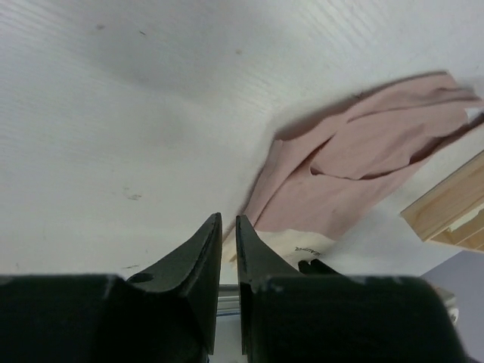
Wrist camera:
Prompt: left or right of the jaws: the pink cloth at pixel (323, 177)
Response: Right.

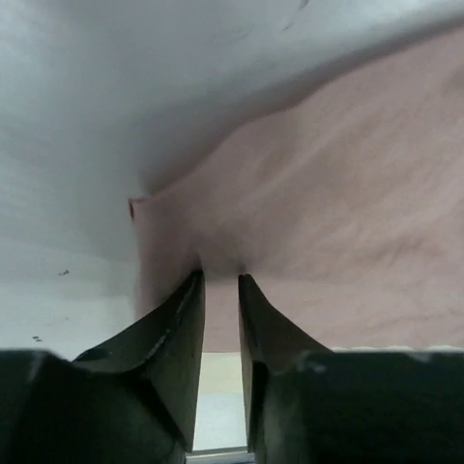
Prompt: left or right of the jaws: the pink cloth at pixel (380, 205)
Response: Right.

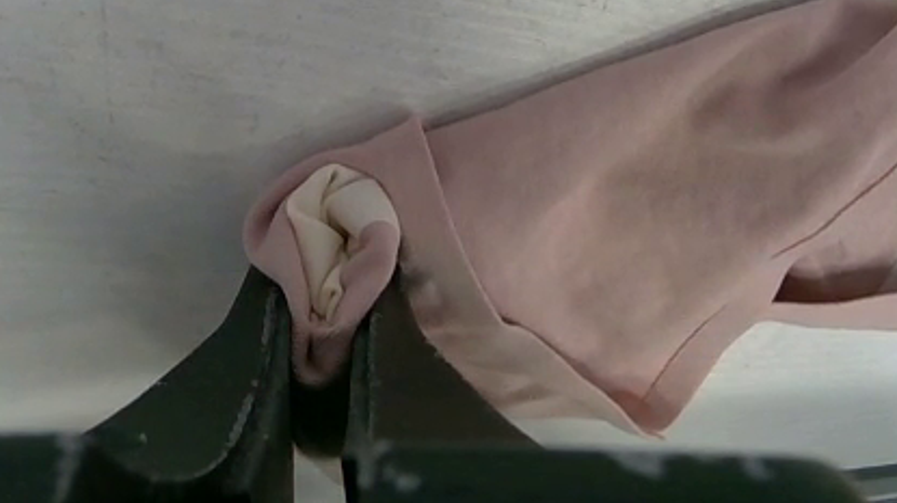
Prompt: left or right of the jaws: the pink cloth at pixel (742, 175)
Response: Right.

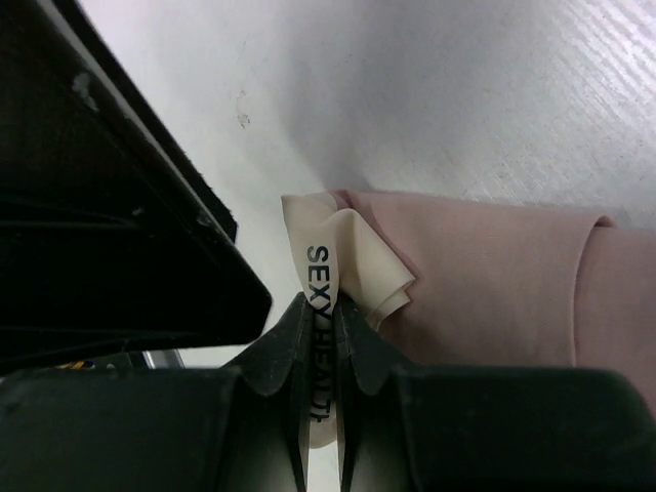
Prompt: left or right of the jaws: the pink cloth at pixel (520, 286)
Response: Right.

